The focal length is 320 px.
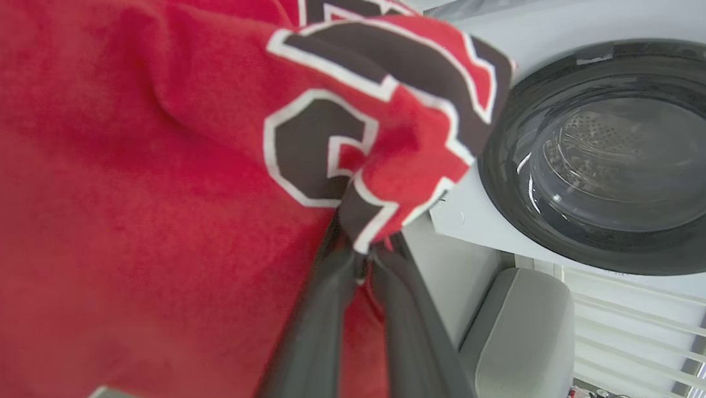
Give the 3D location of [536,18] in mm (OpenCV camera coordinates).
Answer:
(253, -248, 411)

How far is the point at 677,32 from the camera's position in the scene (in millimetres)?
338

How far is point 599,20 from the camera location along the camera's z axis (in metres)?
0.380

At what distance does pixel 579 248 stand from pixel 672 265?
0.139 metres

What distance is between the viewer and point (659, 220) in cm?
50.6

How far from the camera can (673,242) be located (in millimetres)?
496

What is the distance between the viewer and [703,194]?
0.440m

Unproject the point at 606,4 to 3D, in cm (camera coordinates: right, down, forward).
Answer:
(32.2, -24.8, 36.9)

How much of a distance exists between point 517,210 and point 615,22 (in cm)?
35.3

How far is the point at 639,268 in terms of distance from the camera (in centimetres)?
53.2

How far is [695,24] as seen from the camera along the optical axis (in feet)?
1.078

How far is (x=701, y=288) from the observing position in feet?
1.769

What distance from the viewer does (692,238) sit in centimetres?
47.4

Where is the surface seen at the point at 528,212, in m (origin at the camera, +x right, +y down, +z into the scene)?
(0.354, 0.027, 0.617)

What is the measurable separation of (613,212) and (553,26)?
36.0 cm
